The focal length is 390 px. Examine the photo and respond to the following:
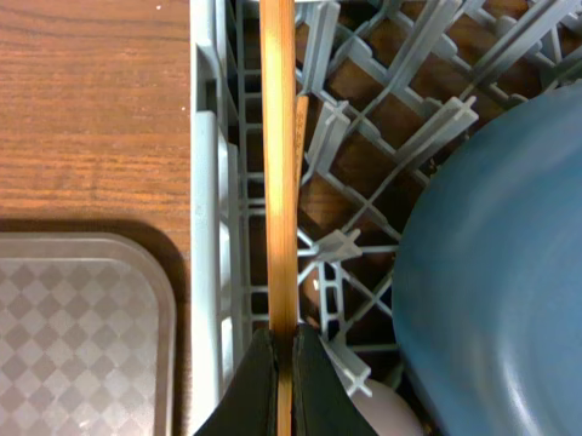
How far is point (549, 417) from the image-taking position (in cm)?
14.0

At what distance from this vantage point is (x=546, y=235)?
5.44 inches

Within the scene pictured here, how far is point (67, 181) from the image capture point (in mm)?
244

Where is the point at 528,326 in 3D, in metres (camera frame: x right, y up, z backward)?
(0.082, -0.038, -0.140)

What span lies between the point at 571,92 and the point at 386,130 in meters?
0.10

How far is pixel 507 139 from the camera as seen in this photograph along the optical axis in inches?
6.21

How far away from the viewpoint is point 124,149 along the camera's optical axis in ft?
0.82

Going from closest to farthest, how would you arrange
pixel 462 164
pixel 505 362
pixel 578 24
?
1. pixel 505 362
2. pixel 462 164
3. pixel 578 24

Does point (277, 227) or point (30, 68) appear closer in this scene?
point (277, 227)

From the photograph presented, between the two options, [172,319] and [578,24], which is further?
[578,24]

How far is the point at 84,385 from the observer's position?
0.735 ft

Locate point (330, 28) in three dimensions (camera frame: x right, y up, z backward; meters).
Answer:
(0.018, 0.087, -0.180)

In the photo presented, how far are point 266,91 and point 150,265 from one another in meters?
0.18

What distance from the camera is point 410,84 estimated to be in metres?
0.25

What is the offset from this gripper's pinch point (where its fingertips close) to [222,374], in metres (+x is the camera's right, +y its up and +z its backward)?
(-0.020, -0.022, -0.045)

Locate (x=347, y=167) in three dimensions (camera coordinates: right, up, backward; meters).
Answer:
(0.035, 0.031, -0.248)

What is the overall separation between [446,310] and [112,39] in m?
0.26

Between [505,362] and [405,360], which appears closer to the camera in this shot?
[505,362]

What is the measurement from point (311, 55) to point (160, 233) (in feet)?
0.45

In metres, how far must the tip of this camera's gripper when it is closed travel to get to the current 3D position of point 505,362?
0.10

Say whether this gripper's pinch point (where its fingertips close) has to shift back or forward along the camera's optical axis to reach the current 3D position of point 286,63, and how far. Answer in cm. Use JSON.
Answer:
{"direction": "back", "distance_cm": 1.9}

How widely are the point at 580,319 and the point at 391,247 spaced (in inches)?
4.02

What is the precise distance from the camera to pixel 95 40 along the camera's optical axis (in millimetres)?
260

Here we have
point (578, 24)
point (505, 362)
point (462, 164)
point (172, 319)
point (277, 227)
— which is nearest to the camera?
point (277, 227)

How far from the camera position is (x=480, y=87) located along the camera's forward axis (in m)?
0.24

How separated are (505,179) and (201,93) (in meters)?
0.12

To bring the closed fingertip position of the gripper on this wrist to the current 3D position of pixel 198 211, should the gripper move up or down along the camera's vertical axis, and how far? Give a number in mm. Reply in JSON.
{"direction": "up", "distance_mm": 37}
